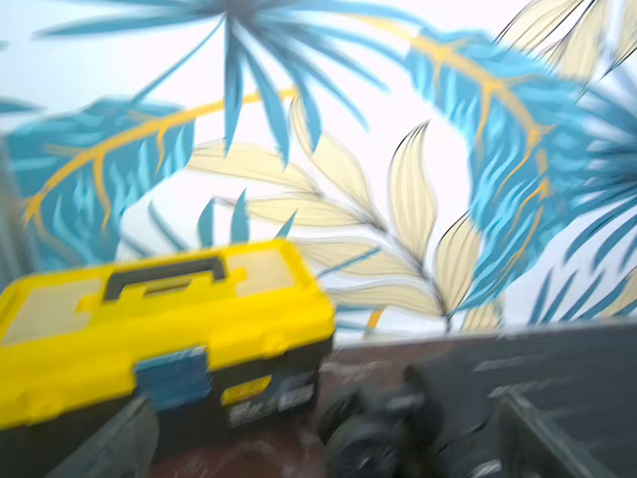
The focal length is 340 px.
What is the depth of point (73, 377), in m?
0.307
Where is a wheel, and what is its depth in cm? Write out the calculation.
Position in the image: (363, 446)
Opposite edges: (325, 455), (398, 455)
Size in pixels = 398 - 325 = 73 px
True size: about 4.8 cm
Distance from the camera = focal length * true size / size in pixels = 340 * 4.8 / 73 = 22.4 cm
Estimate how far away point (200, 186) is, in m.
0.498
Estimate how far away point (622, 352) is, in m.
0.267
